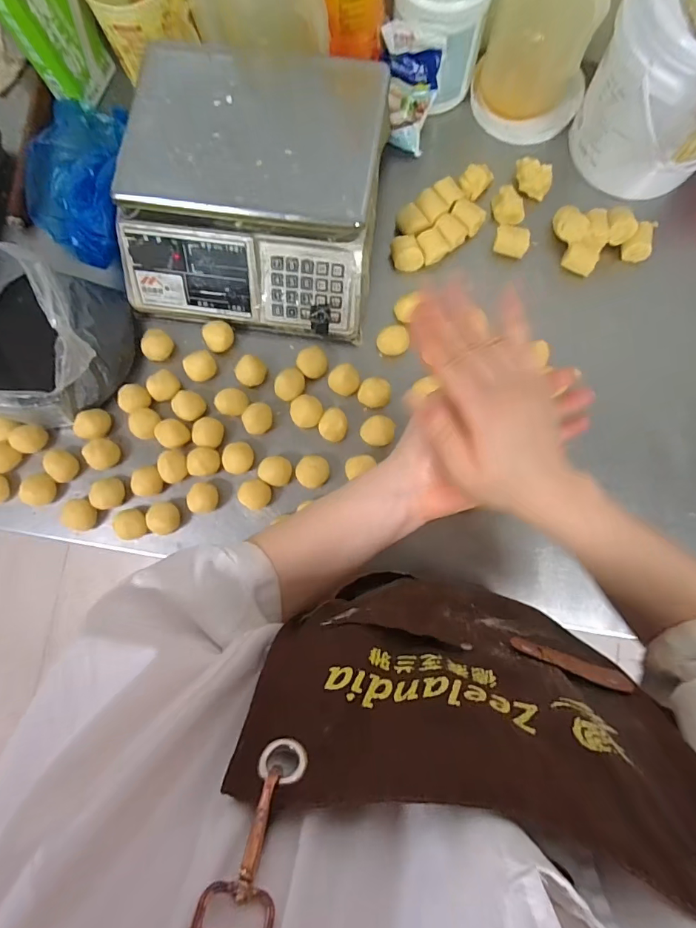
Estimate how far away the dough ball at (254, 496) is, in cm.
58.5
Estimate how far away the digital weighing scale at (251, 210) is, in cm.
56.0
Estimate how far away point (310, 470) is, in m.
0.57
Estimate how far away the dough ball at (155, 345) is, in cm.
61.3
